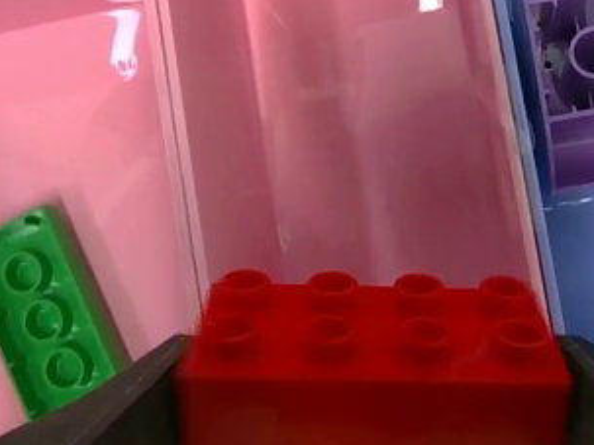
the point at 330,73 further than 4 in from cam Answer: yes
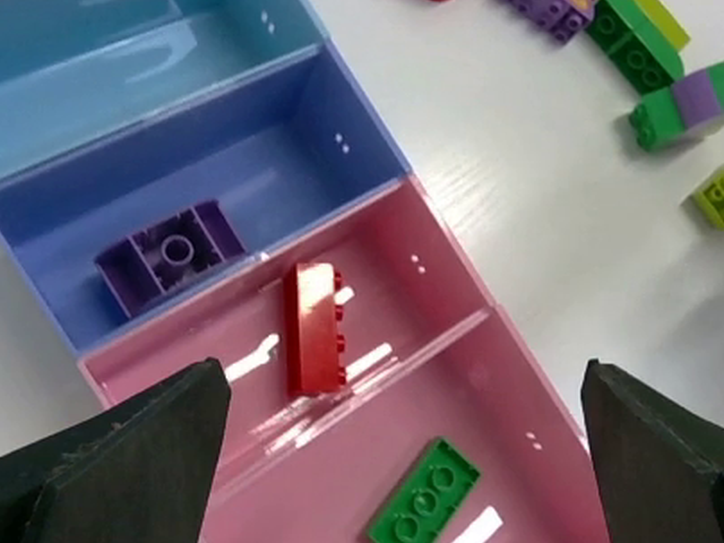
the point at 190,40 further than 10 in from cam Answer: yes
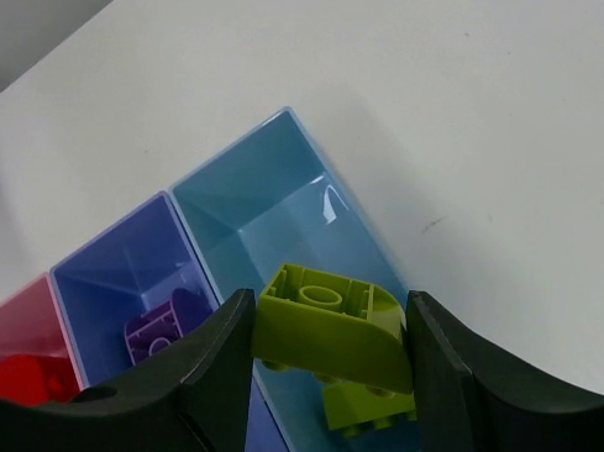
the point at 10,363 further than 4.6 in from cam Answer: yes
